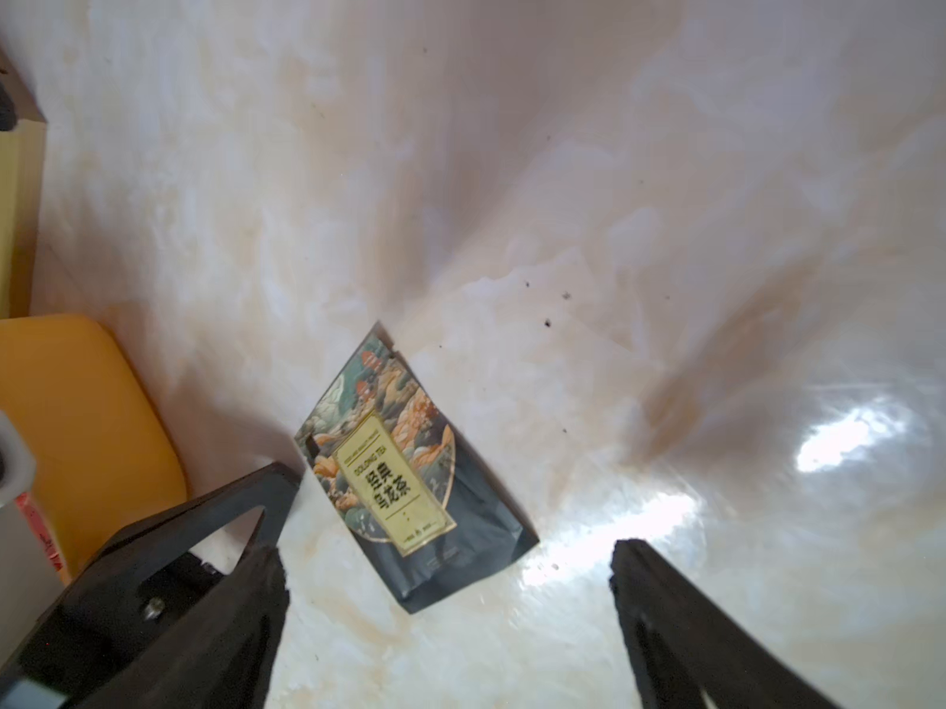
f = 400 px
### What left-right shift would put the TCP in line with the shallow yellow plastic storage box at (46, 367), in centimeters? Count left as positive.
20.7

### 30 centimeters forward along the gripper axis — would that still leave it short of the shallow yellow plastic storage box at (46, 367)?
No.

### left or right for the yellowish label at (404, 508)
left

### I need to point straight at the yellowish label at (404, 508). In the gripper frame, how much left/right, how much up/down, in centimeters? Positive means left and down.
[1.7, 3.8]

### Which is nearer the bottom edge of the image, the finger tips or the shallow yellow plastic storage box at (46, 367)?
The finger tips.

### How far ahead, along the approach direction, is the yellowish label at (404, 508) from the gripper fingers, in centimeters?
5.5

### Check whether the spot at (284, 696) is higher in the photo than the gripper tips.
No.

